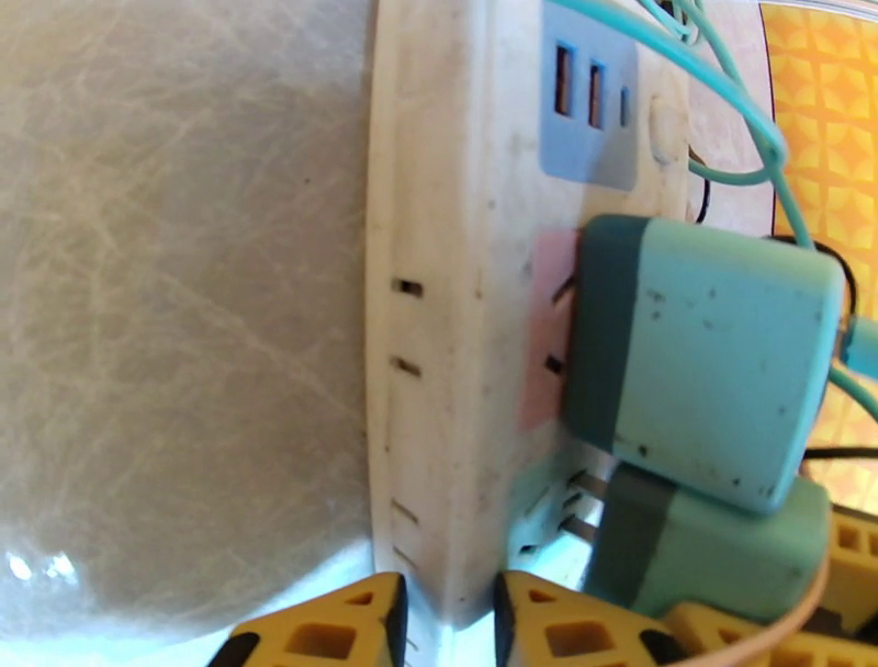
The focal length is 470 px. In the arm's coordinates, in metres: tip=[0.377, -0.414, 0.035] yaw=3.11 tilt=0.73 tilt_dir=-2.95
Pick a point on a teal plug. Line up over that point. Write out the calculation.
Teal plug: at (672, 545)
Spot straight below the gripper: (452, 580)
Gap right in the picture ≈ 0.015 m
Gap up in the picture ≈ 0.022 m
Picture right, in the arm's axes = (cos(yaw), sin(yaw)) = (cos(3.11), sin(3.11)) = (-1.000, 0.032)
Picture up, in the arm's axes = (-sin(yaw), cos(yaw)) = (-0.032, -1.000)
Move = gap right × picture right + gap up × picture up = 0.015 × (-1.000, 0.032) + 0.022 × (-0.032, -1.000) = (-0.016, -0.022) m
Goal = tip + move = (0.377, -0.414) + (-0.016, -0.022) = (0.361, -0.436) m
Distance to move = √((-0.016)² + (-0.022)²) = 0.027 m
Lined up before the move (within 0.02 m)? 0.027 ≥ 0.02, so no
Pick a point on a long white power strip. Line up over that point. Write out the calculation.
Long white power strip: at (471, 473)
Spot straight below the gripper: (452, 580)
Gap right in the picture ≈ -0.004 m
Gap up in the picture ≈ 0.033 m
Picture right, in the arm's axes = (cos(yaw), sin(yaw)) = (cos(3.11), sin(3.11)) = (-1.000, 0.032)
Picture up, in the arm's axes = (-sin(yaw), cos(yaw)) = (-0.032, -1.000)
Move = gap right × picture right + gap up × picture up = -0.004 × (-1.000, 0.032) + 0.033 × (-0.032, -1.000) = (0.003, -0.033) m
Goal = tip + move = (0.377, -0.414) + (0.003, -0.033) = (0.380, -0.447) m
Distance to move = √(0.003² + (-0.033)²) = 0.033 m
Lined up before the move (within 0.02 m)? 0.033 ≥ 0.02, so no
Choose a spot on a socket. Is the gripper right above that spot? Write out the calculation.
Socket: at (589, 98)
Spot straight below the gripper: (452, 580)
Gap right in the picture ≈ 0.023 m
Gap up in the picture ≈ 0.095 m
Picture right, in the arm's axes = (cos(yaw), sin(yaw)) = (cos(3.11), sin(3.11)) = (-1.000, 0.032)
Picture up, in the arm's axes = (-sin(yaw), cos(yaw)) = (-0.032, -1.000)
Move = gap right × picture right + gap up × picture up = 0.023 × (-1.000, 0.032) + 0.095 × (-0.032, -1.000) = (-0.026, -0.094) m
Goal = tip + move = (0.377, -0.414) + (-0.026, -0.094) = (0.351, -0.508) m
Distance to move = √((-0.026)² + (-0.094)²) = 0.098 m
Lined up (within 0.02 m)? 0.098 ≥ 0.02, so no
